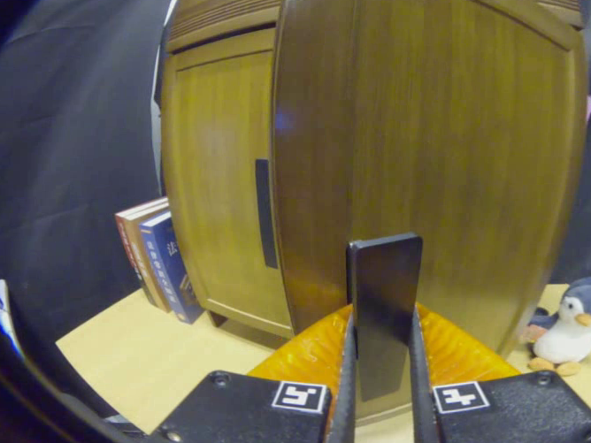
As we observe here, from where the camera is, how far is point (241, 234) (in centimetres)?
40.1

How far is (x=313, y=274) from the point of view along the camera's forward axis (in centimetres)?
15.6

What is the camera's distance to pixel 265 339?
55.7cm

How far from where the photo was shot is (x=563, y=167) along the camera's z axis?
0.17 metres

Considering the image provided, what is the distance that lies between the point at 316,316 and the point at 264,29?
1.158ft

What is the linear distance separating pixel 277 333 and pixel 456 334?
41.6 centimetres

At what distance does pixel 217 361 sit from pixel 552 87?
2.259 ft

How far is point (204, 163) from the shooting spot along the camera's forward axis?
383 mm

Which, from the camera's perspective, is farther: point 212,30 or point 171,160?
point 171,160

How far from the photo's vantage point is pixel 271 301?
43.9cm

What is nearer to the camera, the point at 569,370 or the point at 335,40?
the point at 335,40

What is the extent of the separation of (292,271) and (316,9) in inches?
6.03

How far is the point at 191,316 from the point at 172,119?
476 millimetres

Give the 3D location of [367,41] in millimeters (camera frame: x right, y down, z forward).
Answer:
(28, -99, 107)

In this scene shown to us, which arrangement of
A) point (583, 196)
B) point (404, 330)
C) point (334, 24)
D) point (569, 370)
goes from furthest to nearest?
point (583, 196) → point (569, 370) → point (404, 330) → point (334, 24)

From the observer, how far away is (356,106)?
0.12 metres

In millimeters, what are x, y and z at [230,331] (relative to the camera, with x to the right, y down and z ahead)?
(-163, 276, 586)

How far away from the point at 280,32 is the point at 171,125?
34.9 cm

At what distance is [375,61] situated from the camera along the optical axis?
113 millimetres

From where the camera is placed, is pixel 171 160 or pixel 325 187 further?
pixel 171 160

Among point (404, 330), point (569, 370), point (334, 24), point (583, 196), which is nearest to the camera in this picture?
point (334, 24)

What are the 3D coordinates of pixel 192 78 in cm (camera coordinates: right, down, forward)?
(-16.7, -22.0, 34.1)

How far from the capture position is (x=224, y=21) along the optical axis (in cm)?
28.9
